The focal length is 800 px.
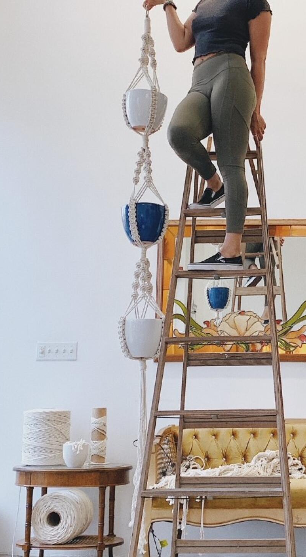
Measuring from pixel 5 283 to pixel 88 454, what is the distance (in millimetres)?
1203

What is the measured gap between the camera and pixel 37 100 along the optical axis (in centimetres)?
513

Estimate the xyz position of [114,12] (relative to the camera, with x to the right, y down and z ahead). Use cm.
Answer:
(-26, -174, 516)

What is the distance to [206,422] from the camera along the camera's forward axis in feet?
9.28

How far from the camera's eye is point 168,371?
4.80 m

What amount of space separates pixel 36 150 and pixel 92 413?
67.4 inches

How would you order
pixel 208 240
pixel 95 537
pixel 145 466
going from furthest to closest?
pixel 95 537 > pixel 208 240 > pixel 145 466

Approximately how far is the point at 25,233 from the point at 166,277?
0.93 m

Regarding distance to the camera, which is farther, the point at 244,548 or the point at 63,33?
the point at 63,33

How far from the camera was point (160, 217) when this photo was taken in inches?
115

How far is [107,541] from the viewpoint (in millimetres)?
4312

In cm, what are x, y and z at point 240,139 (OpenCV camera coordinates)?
(30, -48, 275)

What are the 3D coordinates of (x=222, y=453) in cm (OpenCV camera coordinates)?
(39, 100, 459)

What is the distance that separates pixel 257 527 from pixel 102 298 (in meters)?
1.60

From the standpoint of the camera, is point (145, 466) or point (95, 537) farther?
point (95, 537)

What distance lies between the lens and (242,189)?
2761 mm

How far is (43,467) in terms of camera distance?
4.32m

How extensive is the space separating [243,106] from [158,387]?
1.01 m

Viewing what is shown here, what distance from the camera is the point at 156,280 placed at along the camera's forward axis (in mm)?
4905

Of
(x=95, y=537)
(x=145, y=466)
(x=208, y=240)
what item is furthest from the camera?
(x=95, y=537)

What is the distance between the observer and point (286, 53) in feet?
16.4

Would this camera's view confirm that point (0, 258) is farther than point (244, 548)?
Yes

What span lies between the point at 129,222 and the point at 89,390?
212 cm
